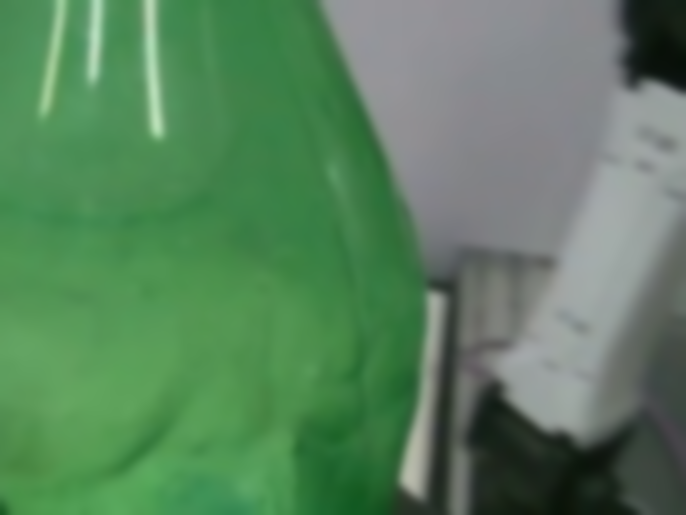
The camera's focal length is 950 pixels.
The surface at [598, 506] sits 55.6 centimetres from the camera.
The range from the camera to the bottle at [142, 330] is 7.1 centimetres.
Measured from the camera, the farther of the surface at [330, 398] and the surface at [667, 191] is the surface at [667, 191].
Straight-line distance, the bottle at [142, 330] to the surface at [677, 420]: 74.8 centimetres.
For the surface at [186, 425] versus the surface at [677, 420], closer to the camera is the surface at [186, 425].
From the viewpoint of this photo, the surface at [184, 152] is 7.0 centimetres away.
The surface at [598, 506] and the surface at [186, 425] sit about 52.2 centimetres from each other.
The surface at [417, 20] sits 76.1 centimetres from the camera.
